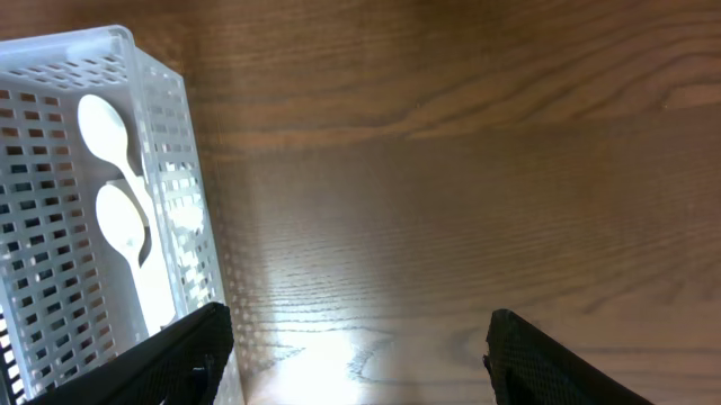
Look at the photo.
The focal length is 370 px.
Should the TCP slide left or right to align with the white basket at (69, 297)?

left

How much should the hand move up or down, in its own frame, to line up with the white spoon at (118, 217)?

down: 2.8 in

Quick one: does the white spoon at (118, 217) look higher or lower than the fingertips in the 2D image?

higher

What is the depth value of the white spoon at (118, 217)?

12.3 in

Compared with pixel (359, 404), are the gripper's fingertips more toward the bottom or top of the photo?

top

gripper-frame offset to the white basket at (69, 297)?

left: 9.2 in, down: 4.8 in, forward: 6.3 in

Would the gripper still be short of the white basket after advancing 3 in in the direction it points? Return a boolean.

true

